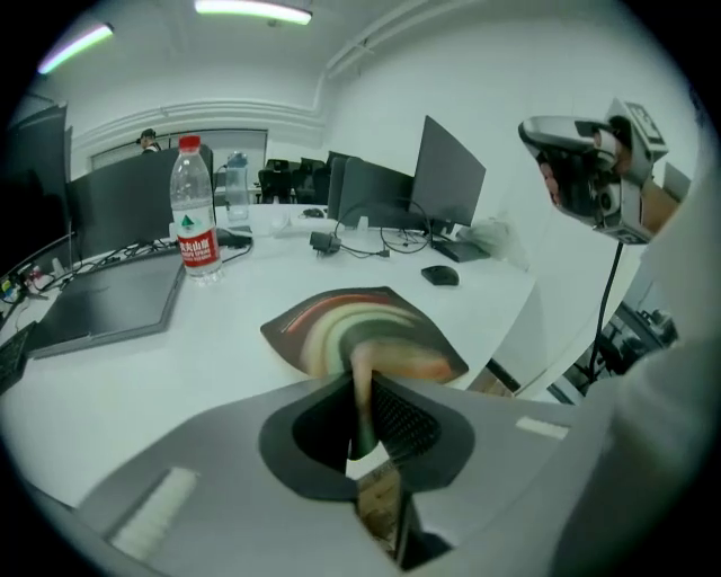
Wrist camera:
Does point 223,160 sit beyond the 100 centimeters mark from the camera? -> Yep.
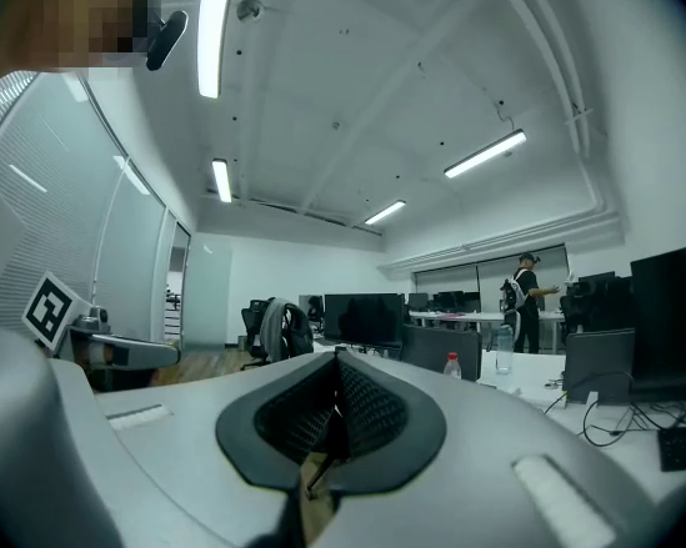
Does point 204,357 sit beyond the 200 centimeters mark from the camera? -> Yep.
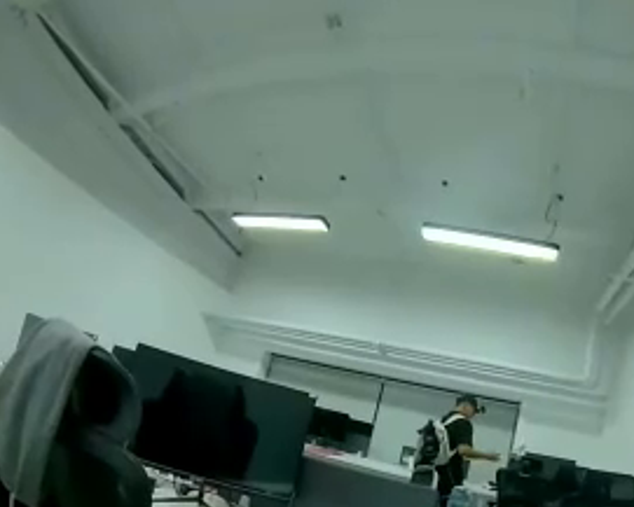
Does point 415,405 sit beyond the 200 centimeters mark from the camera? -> Yep.
